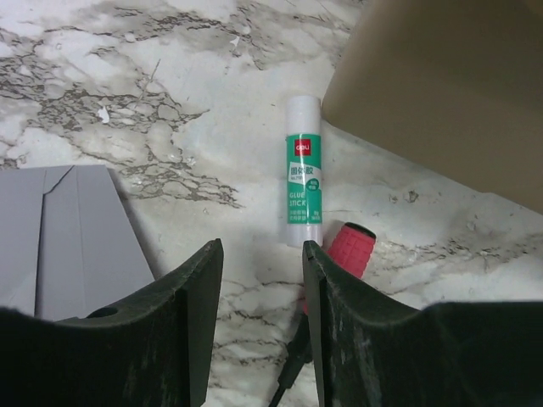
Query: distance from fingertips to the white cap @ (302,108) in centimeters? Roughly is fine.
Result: about 8 cm
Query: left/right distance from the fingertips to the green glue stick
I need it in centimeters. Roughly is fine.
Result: 2 cm right
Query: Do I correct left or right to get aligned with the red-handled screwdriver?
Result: right
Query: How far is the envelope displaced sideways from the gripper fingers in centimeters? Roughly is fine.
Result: 11 cm left
